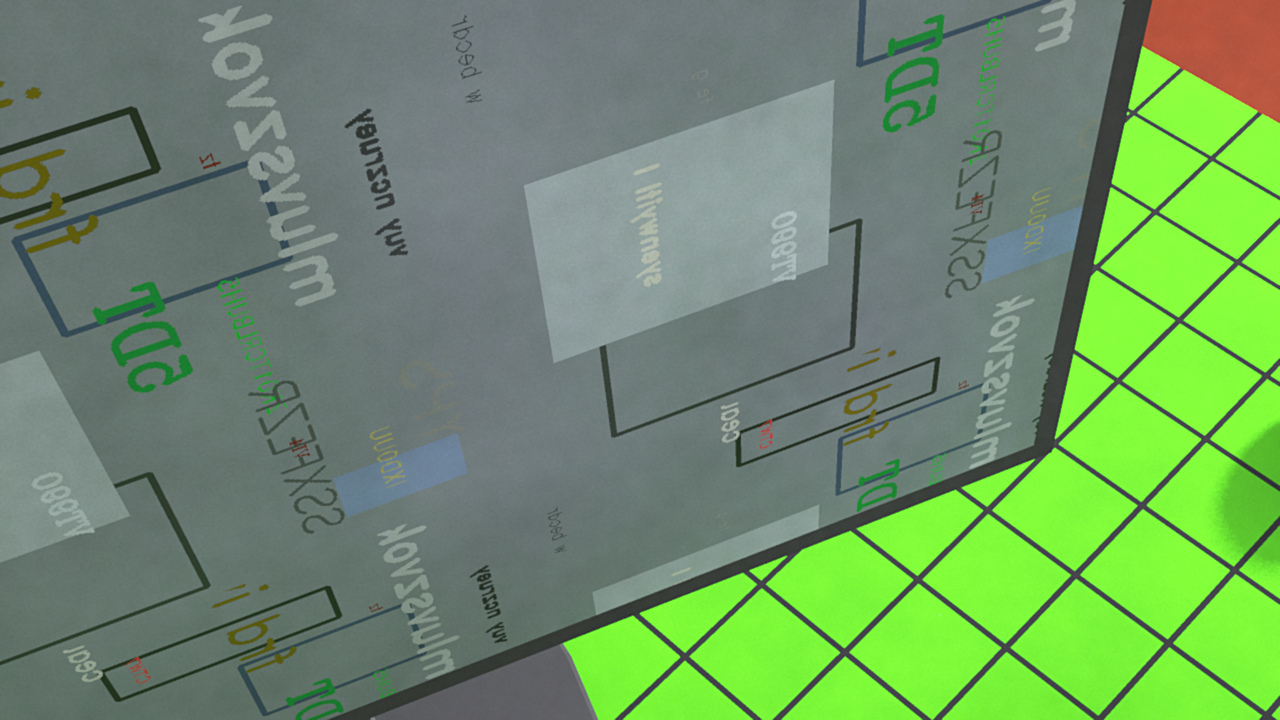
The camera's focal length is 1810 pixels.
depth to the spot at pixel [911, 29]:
44.2 cm
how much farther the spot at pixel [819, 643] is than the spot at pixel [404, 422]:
27.9 cm
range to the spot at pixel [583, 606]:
59.6 cm
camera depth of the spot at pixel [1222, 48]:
219.4 cm
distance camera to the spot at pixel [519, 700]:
74.4 cm
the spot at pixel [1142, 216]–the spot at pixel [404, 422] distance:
51.7 cm
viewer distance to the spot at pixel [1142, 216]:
88.8 cm
